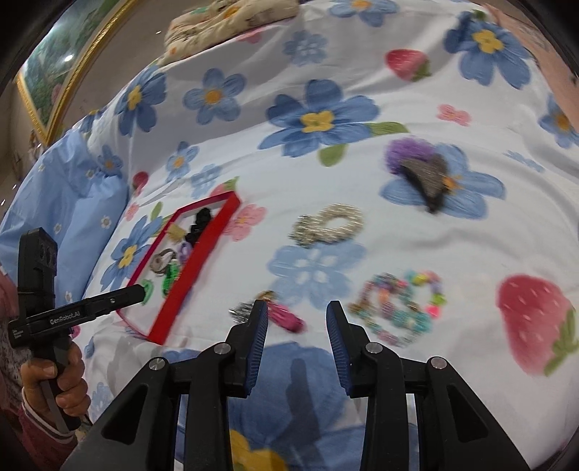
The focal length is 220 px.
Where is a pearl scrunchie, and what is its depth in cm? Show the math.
Position in the image: (331, 224)
Opposite edges: (291, 230), (363, 218)
Size in pixels = √((363 - 291)² + (230 - 218)²) = 73 px
Real size ≈ 9.3 cm
Distance from the camera = focal length · real size / size in pixels = 220 · 9.3 / 73 = 28.0 cm
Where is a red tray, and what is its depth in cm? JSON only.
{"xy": [203, 261], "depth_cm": 32.2}
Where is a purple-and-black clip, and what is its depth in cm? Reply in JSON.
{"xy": [423, 170], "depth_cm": 22.7}
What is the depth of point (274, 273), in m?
0.258
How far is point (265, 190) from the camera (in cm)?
37.5
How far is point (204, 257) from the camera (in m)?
0.325
